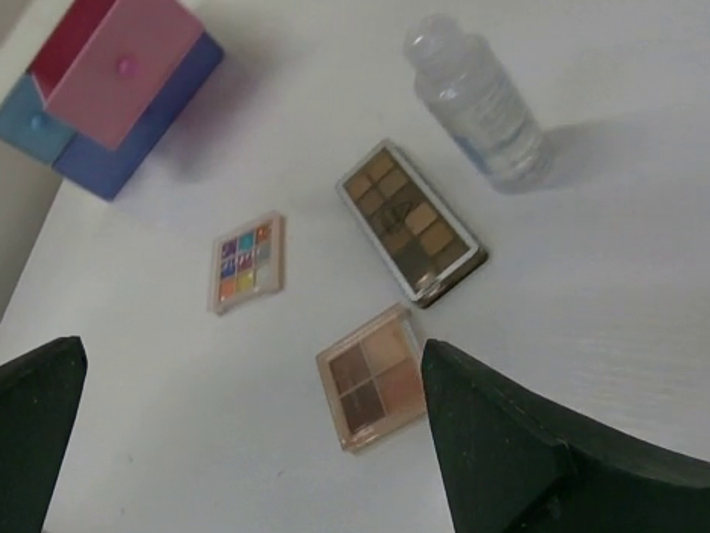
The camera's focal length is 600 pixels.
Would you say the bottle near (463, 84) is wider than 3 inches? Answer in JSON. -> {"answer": false}
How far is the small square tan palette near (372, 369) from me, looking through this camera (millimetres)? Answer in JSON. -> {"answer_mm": 356}
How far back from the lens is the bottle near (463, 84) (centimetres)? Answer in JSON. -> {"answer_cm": 28.5}
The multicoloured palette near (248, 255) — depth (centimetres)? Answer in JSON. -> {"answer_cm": 48.6}
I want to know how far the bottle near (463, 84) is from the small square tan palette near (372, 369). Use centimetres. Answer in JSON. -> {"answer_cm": 16.7}
